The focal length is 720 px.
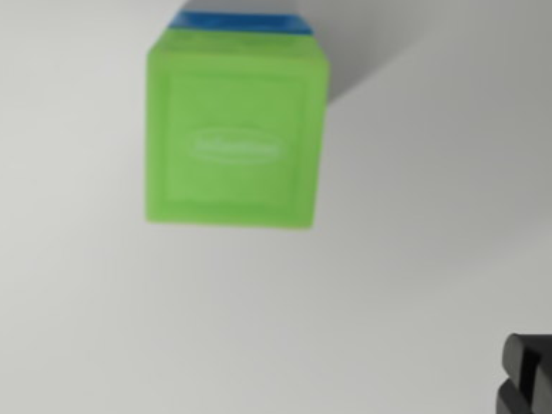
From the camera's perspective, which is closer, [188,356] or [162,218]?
[162,218]

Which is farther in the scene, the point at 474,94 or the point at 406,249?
the point at 406,249

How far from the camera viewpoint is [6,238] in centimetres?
34.0

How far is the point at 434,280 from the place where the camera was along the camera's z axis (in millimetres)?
359

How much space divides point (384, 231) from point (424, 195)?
25mm

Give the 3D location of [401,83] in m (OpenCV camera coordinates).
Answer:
(0.056, -0.055, 0.322)

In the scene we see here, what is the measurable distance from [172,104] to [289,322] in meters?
0.178

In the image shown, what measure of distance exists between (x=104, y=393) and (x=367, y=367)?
0.443ft

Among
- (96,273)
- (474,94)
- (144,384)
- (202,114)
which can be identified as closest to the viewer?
(202,114)

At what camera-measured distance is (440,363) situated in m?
0.376

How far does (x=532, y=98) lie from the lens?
0.327m

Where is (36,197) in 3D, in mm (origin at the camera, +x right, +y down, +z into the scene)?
(-113, -5, 333)

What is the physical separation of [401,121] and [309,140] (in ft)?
0.396

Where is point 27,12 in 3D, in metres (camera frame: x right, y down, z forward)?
(-0.107, -0.084, 0.301)

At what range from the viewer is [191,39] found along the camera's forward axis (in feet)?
0.781

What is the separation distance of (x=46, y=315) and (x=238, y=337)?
96 millimetres

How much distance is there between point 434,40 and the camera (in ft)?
1.034

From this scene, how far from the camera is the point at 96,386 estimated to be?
0.372 m

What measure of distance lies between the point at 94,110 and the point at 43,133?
0.086 ft

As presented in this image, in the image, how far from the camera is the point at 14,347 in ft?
1.187

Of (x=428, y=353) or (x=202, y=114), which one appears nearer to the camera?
(x=202, y=114)

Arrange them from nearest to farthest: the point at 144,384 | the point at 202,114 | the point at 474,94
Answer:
the point at 202,114 < the point at 474,94 < the point at 144,384

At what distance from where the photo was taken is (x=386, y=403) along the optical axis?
384mm
